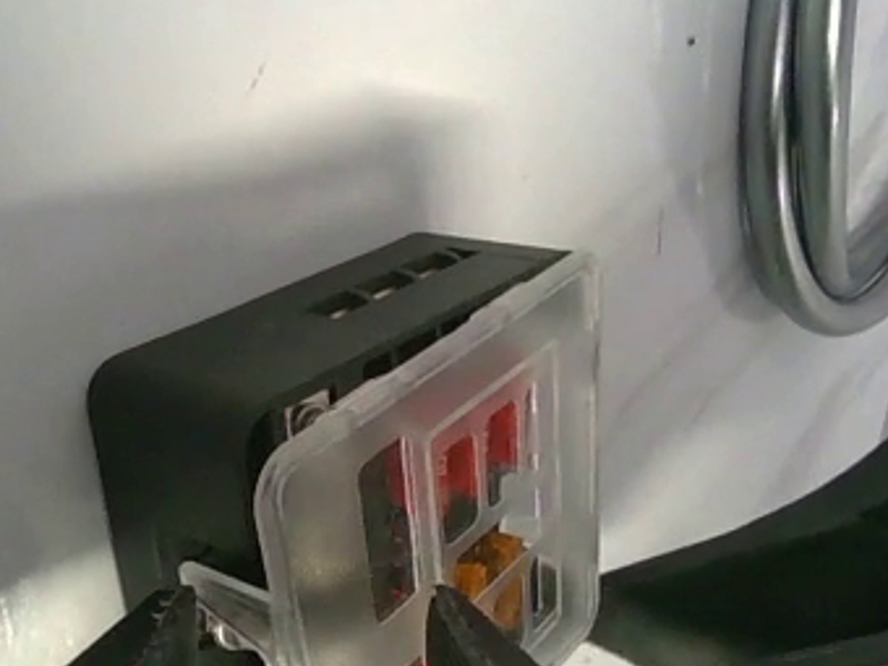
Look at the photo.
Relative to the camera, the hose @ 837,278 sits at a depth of 0.351 meters.
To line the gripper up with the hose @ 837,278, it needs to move 0.188 meters to the right.
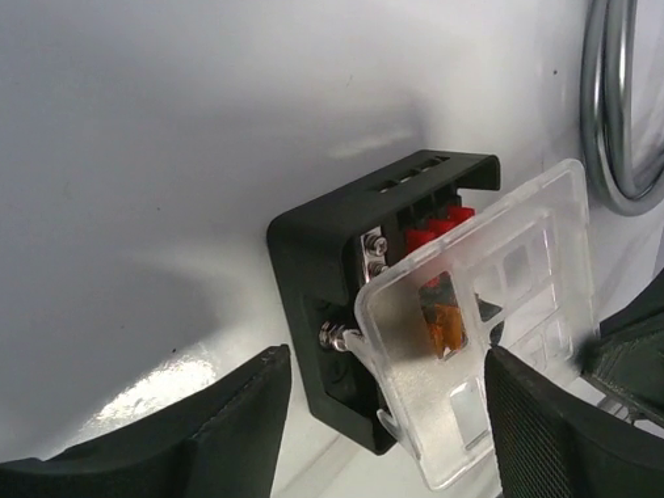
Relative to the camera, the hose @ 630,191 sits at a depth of 0.374 meters.
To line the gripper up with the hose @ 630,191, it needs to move 0.184 meters to the right.
